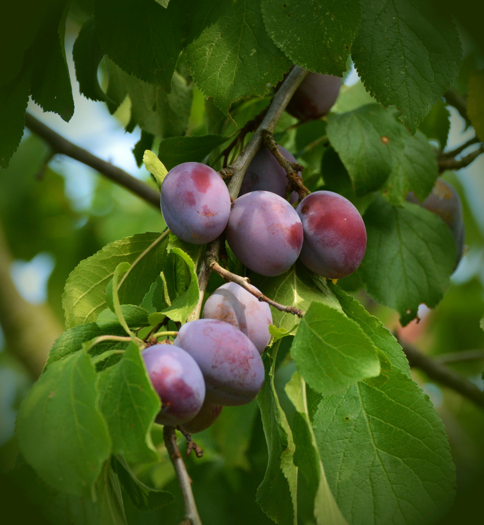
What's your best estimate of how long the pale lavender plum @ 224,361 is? 4.5 cm
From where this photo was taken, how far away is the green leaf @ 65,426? 31.3 cm
